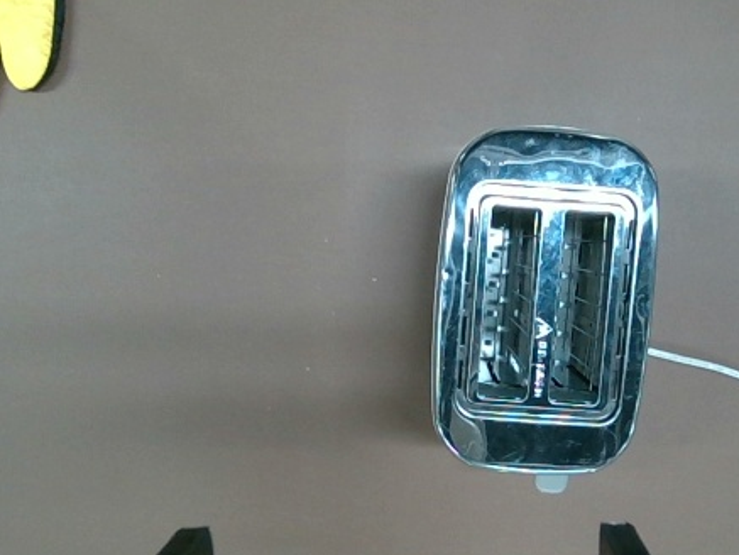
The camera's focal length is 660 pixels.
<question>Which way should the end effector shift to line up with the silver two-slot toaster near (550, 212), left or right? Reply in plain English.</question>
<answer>Confirmed: right.</answer>
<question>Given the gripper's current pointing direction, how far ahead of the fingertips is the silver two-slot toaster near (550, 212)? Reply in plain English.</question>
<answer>12.1 inches or so.</answer>
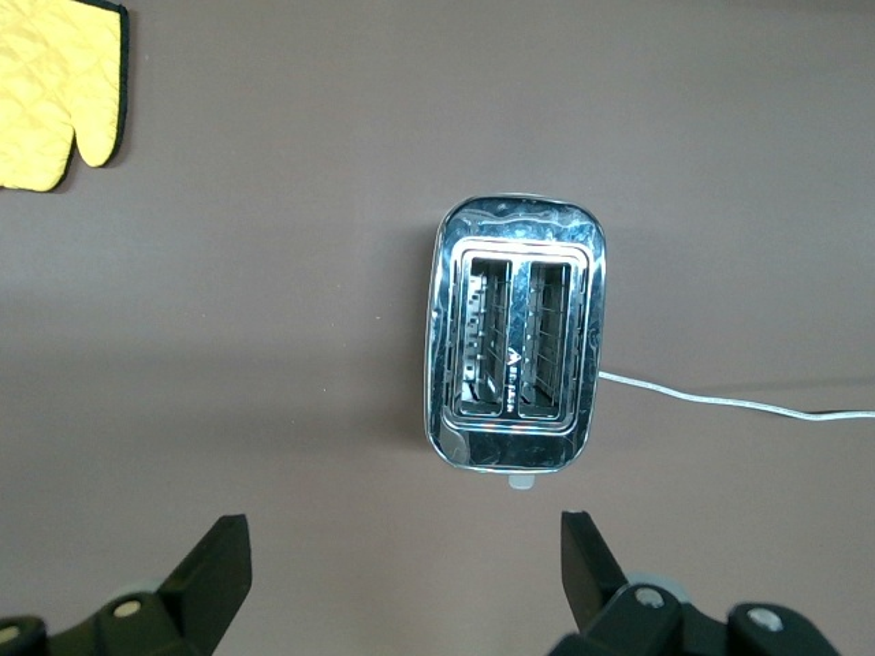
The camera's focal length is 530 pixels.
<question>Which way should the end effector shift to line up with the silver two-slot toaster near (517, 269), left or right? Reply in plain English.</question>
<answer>Confirmed: right.</answer>
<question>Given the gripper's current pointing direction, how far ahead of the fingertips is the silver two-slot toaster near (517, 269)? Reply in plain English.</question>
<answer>12.1 inches or so.</answer>
